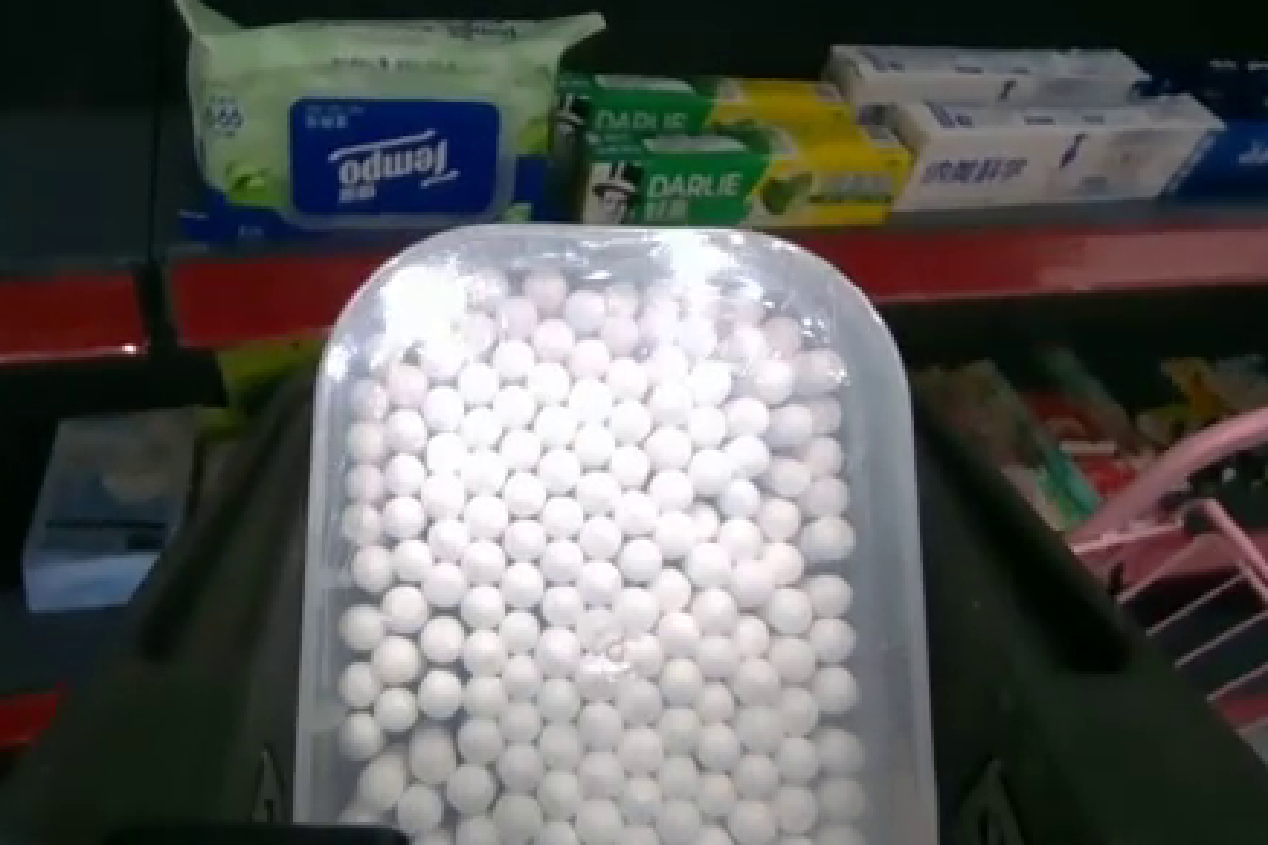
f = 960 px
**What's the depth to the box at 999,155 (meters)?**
0.544 meters.

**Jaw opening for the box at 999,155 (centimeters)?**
5.6 centimeters.

